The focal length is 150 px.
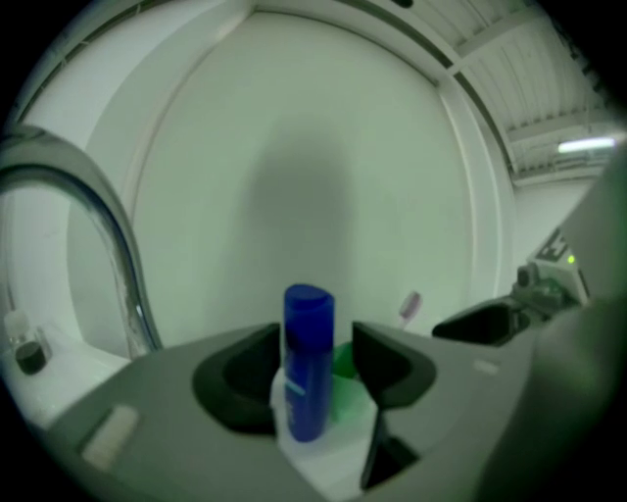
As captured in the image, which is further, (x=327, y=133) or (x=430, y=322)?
(x=430, y=322)

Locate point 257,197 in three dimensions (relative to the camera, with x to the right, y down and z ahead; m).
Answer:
(-0.119, -0.112, 0.287)

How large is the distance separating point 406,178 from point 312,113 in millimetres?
363

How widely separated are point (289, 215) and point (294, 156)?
0.145 metres

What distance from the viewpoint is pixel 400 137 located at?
432 mm

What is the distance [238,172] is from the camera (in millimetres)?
273

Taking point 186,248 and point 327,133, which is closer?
point 186,248

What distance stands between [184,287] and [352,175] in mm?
471

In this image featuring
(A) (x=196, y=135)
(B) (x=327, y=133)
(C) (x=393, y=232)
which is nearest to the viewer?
(A) (x=196, y=135)

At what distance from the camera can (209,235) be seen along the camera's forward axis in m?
0.259

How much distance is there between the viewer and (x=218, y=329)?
263 mm

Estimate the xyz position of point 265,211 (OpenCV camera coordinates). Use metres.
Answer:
(-0.100, -0.083, 0.293)

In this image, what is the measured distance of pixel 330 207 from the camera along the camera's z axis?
33.8cm

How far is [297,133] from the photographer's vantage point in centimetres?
31.1

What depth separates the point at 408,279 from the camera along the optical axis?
16.83 inches

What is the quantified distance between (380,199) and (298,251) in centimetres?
27.8

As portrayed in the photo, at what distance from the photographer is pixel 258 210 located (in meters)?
0.288
